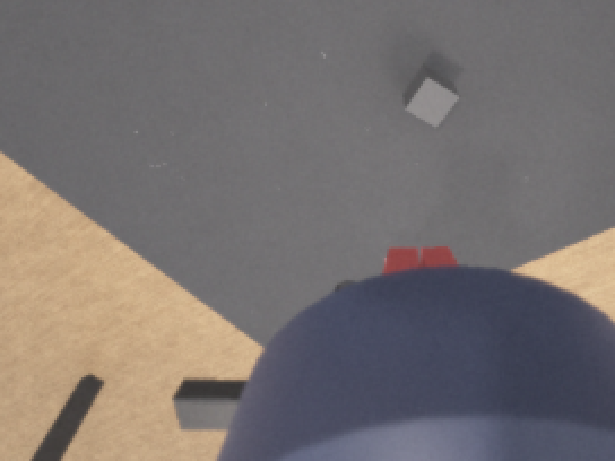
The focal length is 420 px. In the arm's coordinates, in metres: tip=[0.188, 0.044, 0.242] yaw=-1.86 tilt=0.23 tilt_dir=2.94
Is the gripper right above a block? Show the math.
Block: at (430, 96)
Spot straight below the gripper: (394, 63)
Offset right in the picture ≈ 0.023 m
Offset up in the picture ≈ -0.014 m
Picture right, in the arm's axes = (cos(yaw), sin(yaw)) = (cos(-1.86), sin(-1.86)) = (-0.285, -0.958)
Picture up, in the arm's axes = (-sin(yaw), cos(yaw)) = (0.958, -0.285)
Move = offset right × picture right + offset up × picture up = 0.023 × (-0.285, -0.958) + (-0.014) × (0.958, -0.285) = (-0.020, -0.018) m
Target = tip + move = (0.188, 0.044) + (-0.020, -0.018) = (0.168, 0.026) m
Length of the move = √((-0.020)² + (-0.018)²) = 0.027 m
Lined up (within 0.02 m)? 0.027 ≥ 0.02, so no
